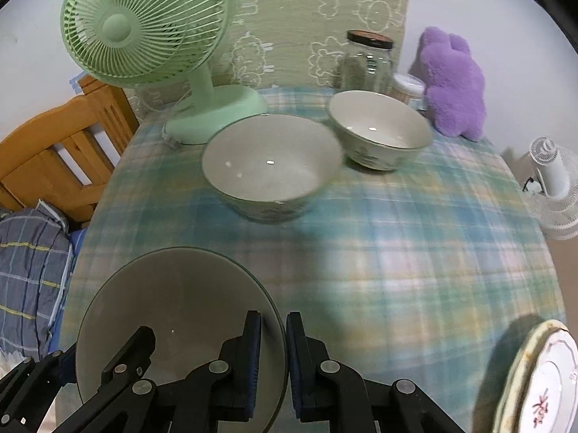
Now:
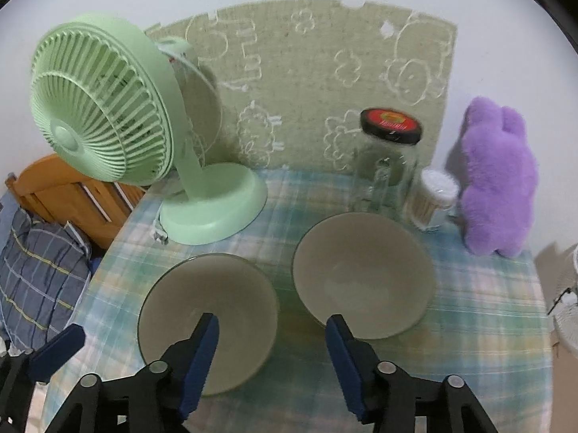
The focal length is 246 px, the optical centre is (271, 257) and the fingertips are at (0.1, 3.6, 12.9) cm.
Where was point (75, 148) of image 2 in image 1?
[124, 36]
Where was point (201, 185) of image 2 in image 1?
[211, 96]
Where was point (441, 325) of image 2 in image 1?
[439, 173]
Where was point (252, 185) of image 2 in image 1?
[254, 95]
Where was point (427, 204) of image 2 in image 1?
[403, 95]
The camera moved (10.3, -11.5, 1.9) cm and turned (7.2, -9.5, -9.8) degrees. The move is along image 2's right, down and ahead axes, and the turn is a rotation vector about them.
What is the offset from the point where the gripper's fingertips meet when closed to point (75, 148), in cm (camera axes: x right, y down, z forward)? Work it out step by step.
Same point in image 1: (124, 36)
Lens distortion: too large to triangulate
Depth by eye ≈ 16.0 cm
Right of the camera ≈ -18.7 cm
Down from the camera ≈ -10.3 cm
Offset = (right, down, depth) - fingertips = (-18.7, -10.3, 16.0) - (0.1, 3.6, 12.9) = (-18.8, -13.9, 3.1) cm
Between the fingers? no
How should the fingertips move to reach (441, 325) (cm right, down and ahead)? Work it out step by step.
Same point in image 1: (439, 173)
Lens distortion: too large to triangulate
Depth by eye ≈ 21.7 cm
Right of the camera ≈ 18.9 cm
Down from the camera ≈ 7.5 cm
Offset = (right, down, depth) - fingertips = (18.9, 7.5, 21.7) - (0.1, 3.6, 12.9) = (18.8, 3.9, 8.8) cm
Between the fingers? no
